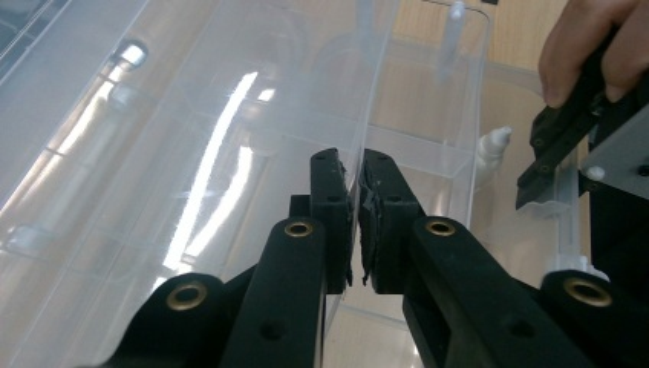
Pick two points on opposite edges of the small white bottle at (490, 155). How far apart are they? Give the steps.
Actual size ≈ 1.9 cm
Edge pixels: (478, 151), (501, 160)
Size in the image = √((501 - 478)² + (160 - 151)²) = 25 px
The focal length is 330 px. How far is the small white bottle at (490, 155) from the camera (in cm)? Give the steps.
Depth = focal length × actual size / size in the image = 330 × 1.9 / 25 = 25.1 cm
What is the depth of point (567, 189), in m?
0.21
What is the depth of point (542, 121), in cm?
21.0
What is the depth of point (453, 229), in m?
0.08
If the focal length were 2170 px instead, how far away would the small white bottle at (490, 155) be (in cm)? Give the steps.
Depth = focal length × actual size / size in the image = 2170 × 1.9 / 25 = 164.9 cm
